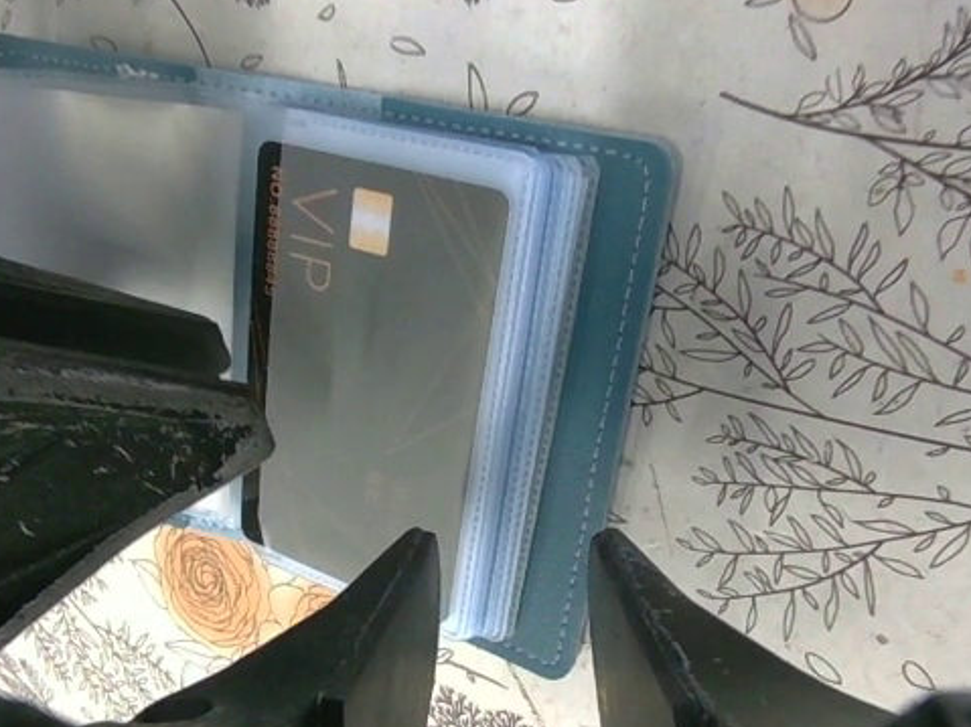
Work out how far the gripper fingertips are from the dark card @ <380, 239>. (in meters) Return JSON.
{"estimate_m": 0.060}

